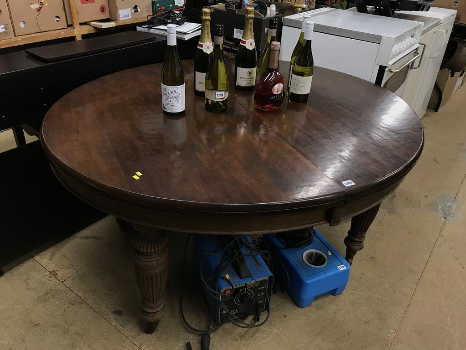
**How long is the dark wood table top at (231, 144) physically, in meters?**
approximately 1.34 m

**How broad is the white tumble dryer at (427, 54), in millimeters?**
approximately 691 mm

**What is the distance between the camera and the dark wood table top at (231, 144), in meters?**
approximately 1.99 m

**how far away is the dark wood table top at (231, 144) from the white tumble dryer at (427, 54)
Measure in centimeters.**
approximately 220 cm

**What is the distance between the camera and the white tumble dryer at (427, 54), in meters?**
approximately 3.64 m

